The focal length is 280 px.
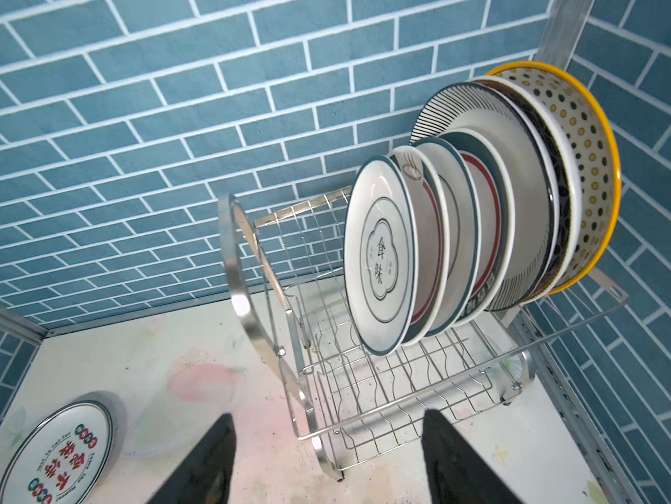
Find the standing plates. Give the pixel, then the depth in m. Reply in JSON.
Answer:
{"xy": [438, 244], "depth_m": 0.239}

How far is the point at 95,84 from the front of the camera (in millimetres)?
375

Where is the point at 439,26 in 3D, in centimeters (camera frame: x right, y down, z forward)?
(14.2, -28.8, 40.5)

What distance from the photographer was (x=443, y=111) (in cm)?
29.8

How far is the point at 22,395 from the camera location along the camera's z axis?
1.991 ft

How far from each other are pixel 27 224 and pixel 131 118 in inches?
12.41

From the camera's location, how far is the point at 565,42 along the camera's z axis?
0.43 m

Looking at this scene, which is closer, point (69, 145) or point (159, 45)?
point (159, 45)

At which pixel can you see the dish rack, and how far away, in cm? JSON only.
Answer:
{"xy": [238, 279], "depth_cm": 22.1}

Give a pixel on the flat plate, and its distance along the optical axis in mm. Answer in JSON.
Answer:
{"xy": [54, 453], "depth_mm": 523}

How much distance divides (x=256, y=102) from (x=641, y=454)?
0.74 metres

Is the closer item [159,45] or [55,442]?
[159,45]

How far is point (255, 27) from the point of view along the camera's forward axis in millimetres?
368

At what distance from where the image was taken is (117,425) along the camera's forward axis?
54.6 cm

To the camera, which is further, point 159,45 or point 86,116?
point 86,116

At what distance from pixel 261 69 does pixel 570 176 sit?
38.2 centimetres

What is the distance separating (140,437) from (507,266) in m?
0.68

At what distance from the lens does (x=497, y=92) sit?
9.15 inches

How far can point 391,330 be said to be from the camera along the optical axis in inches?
10.67

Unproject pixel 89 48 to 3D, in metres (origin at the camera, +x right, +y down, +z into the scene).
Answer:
(-0.312, -0.239, 0.350)
